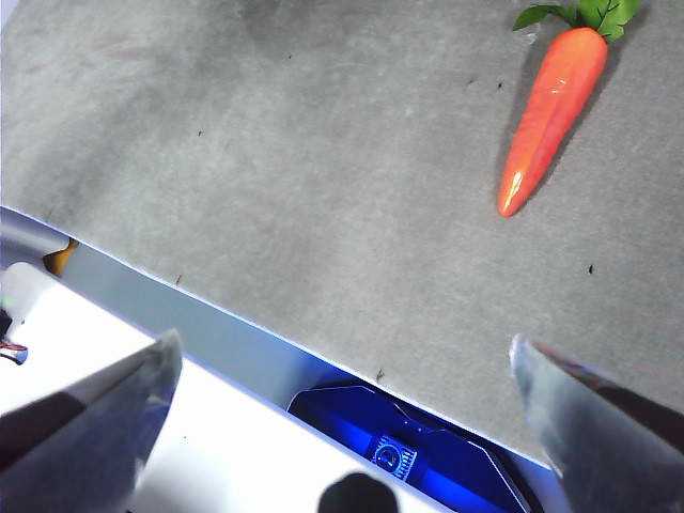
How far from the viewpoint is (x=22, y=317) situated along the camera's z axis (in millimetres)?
518

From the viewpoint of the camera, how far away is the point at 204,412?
1.306ft

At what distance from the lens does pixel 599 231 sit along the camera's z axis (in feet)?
1.071

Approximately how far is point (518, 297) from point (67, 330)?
0.432 metres

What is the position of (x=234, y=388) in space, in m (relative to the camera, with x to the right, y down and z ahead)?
(-0.095, 0.110, 0.396)

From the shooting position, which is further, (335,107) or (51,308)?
(51,308)

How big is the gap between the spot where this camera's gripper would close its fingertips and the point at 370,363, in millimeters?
234

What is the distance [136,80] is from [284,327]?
0.369m

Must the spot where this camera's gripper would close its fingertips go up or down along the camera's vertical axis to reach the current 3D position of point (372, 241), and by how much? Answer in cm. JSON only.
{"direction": "up", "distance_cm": 3.7}

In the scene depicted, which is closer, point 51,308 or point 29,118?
point 51,308

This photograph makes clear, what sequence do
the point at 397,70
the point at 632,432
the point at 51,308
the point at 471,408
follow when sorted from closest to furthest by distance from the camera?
the point at 632,432, the point at 471,408, the point at 397,70, the point at 51,308

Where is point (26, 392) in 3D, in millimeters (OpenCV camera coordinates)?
(-325, 138, 484)

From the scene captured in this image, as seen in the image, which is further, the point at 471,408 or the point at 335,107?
the point at 335,107

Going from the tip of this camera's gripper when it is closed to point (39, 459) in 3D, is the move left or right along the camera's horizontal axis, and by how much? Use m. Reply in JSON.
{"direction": "left", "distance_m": 0.050}

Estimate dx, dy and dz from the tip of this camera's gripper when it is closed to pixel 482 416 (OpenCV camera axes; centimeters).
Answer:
(8.8, 8.1, 18.7)

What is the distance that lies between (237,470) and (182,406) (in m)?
0.076

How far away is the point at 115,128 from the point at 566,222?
487 mm

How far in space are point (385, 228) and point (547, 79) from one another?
157 mm

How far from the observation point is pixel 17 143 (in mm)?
620

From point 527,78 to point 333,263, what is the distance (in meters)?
0.211

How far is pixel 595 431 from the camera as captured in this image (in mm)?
98

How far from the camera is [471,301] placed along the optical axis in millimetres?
346

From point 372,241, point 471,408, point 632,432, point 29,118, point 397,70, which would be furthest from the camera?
point 29,118

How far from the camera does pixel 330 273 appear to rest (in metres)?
0.396

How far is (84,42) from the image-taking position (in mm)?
631

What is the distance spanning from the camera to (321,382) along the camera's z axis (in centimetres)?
117.4

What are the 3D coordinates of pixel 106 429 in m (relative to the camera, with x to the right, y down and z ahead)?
(-0.048, 0.034, 0.095)
